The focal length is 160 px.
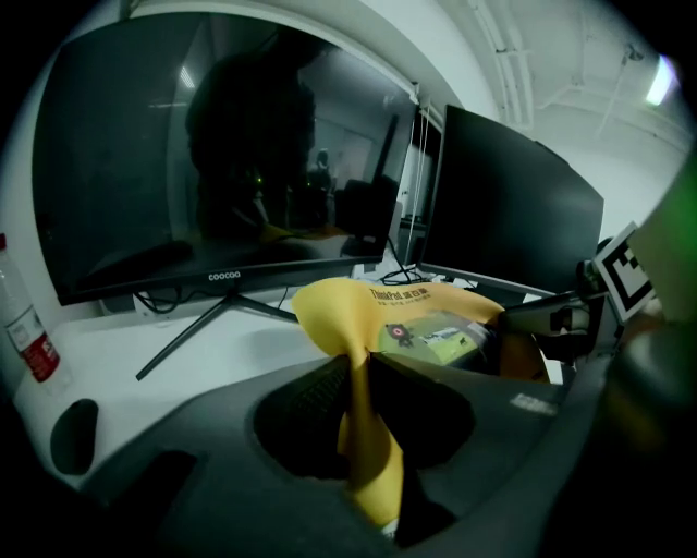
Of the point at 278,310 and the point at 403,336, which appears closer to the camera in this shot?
the point at 403,336

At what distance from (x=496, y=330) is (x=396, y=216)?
0.436m

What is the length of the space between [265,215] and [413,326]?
226 mm

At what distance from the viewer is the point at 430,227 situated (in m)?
0.268

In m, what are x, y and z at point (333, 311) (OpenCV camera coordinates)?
(-0.015, 0.030, 0.142)

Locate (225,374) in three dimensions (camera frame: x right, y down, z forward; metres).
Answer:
(-0.164, 0.127, 0.166)

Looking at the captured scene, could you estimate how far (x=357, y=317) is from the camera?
14.5 centimetres

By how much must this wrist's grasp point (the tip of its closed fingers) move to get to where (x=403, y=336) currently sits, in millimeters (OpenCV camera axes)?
(43, 5, 43)

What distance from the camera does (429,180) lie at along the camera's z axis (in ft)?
4.408

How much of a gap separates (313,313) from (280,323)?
0.570ft

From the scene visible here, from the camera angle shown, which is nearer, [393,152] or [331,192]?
[331,192]

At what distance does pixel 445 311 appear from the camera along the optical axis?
191 millimetres

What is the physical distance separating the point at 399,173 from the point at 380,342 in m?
0.310

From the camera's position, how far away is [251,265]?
0.215m

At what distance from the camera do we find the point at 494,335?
0.518 ft

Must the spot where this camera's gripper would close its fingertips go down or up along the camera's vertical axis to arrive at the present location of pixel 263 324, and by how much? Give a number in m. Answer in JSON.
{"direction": "down", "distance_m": 0.031}

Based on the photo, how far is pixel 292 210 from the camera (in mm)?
215

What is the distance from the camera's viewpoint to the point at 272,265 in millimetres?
236

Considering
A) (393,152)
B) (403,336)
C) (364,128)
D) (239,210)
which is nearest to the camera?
(403,336)

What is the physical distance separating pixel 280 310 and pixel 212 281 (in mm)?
125

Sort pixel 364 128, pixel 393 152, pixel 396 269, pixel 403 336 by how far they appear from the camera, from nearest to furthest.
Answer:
pixel 403 336 < pixel 364 128 < pixel 393 152 < pixel 396 269

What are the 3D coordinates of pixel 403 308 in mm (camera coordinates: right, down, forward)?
(61, 37, 187)

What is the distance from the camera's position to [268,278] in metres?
0.338

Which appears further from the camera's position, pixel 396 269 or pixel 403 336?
pixel 396 269

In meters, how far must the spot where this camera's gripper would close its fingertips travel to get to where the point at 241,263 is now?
0.201

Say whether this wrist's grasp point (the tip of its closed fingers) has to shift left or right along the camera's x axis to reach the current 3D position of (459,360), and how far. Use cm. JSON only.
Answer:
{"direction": "right", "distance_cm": 10.0}

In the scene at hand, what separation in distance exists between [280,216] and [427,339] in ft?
0.771
